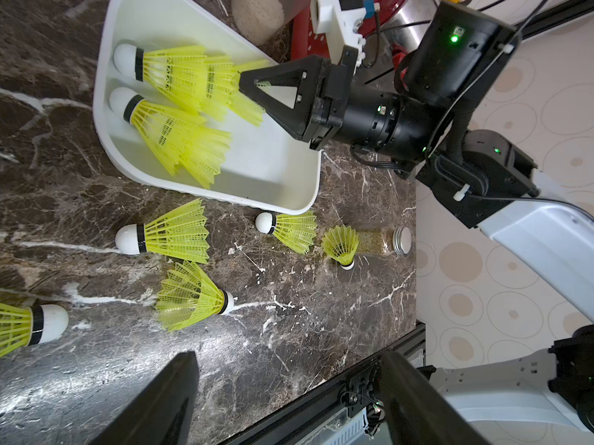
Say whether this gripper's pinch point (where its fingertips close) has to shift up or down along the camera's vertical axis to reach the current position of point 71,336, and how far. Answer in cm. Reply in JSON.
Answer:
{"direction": "down", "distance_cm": 4.2}

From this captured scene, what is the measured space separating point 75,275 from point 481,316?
0.856 meters

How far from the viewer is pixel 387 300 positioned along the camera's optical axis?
24.21 inches

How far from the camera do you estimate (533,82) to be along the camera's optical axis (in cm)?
63.8

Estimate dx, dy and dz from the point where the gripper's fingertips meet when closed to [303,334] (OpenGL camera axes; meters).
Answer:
(0.013, -0.121, -0.312)

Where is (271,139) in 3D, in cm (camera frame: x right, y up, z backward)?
(-3.8, 11.4, -36.3)

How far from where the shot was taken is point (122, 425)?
59mm

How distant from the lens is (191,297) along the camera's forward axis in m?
0.278

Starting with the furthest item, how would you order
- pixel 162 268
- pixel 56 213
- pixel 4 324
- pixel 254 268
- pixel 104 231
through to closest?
pixel 254 268
pixel 162 268
pixel 104 231
pixel 56 213
pixel 4 324

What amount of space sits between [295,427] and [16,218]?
1.389 feet

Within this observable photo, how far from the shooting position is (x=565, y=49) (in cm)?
60.1

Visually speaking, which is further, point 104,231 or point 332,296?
point 332,296

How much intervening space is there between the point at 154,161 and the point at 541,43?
90.5 cm

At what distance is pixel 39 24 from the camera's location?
19.6 centimetres

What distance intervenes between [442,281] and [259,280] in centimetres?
63.3

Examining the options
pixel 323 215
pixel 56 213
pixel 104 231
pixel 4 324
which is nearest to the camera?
pixel 4 324

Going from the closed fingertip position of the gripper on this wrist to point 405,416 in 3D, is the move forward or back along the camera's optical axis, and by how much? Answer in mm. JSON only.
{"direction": "back", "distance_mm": 17}

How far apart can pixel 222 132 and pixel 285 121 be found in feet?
0.213

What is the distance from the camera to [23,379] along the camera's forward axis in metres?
0.186

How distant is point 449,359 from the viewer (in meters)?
0.732

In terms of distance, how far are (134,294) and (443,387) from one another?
0.466 metres

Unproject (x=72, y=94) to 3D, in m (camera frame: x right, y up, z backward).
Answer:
(-0.197, 0.106, -0.210)

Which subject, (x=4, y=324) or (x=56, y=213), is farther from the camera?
(x=56, y=213)

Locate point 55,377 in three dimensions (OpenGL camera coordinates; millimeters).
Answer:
(-201, -121, -198)

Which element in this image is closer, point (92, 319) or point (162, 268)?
point (92, 319)

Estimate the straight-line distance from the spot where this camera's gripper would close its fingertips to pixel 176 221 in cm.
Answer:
18.3

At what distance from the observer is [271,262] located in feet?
1.190
